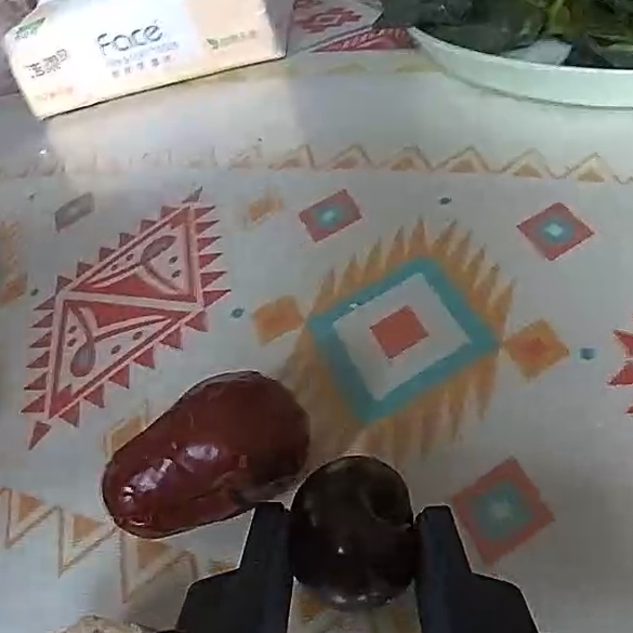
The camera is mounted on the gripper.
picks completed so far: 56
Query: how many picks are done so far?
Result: 56 picks
Query: Before I do anything, I need to know how wide the red date seen at [205, 455] is. (in millimeters)
Result: 27 mm
Query: Distance of the red date seen at [205, 455] from the lens (millimeters)?
Result: 130 mm
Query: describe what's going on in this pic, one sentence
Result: A black two-finger gripper has a dark round object between its jaws over a patterned tablecloth, with a wrinkled reddish-brown fruit beside it and a tissue pack and a bowl of greens behind.
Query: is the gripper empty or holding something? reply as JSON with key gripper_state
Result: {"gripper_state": "holding something"}
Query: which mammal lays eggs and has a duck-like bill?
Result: platypus
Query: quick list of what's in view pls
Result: gripper, dark round object, wrinkled reddish-brown fruit, tissue pack, bowl of leafy greens, patterned tablecloth
Query: Do you think the tissue box seen at [156, 38] or the small dark round fruit seen at [353, 541] is closer to the camera?
Result: the small dark round fruit
